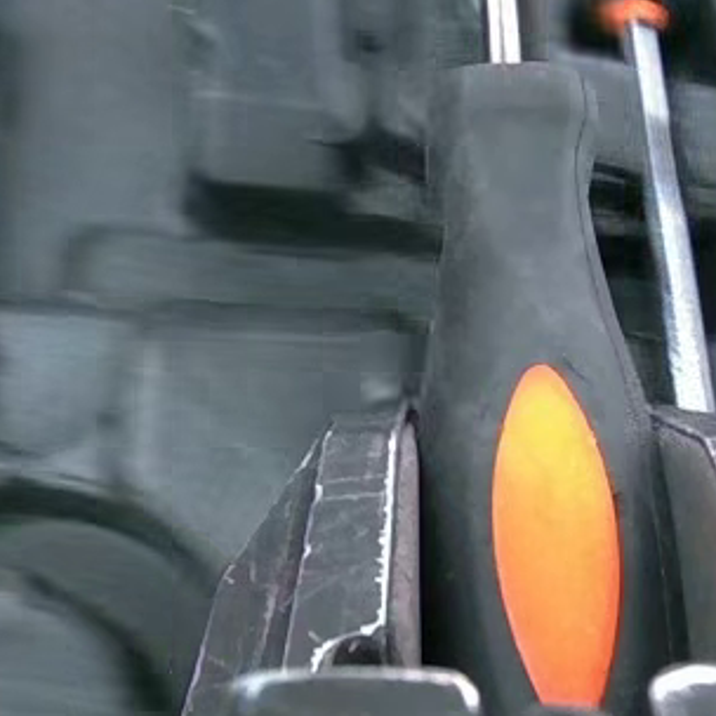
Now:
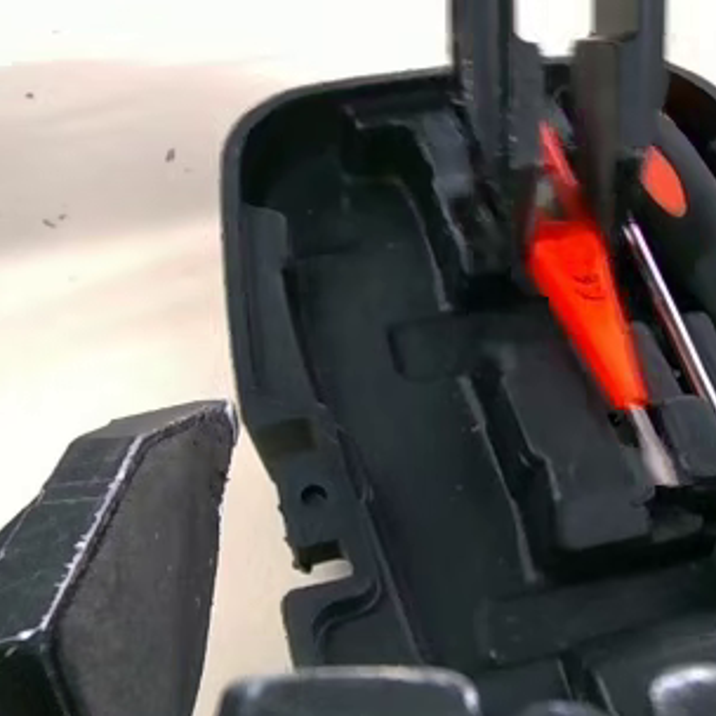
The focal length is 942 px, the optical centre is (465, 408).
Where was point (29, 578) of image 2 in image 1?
on the gripper
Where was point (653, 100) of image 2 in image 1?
out of view
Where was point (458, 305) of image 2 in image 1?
out of view
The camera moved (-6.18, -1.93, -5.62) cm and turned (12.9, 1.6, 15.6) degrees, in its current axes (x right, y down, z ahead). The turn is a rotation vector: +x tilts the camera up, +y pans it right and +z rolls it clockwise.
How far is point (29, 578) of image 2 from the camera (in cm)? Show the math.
In image 1: it moves with the camera, so can't triangulate
Depth by eye ≈ 6.2 cm
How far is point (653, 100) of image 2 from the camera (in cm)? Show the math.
In image 1: out of view, so can't triangulate
Depth by eye ≈ 20.7 cm
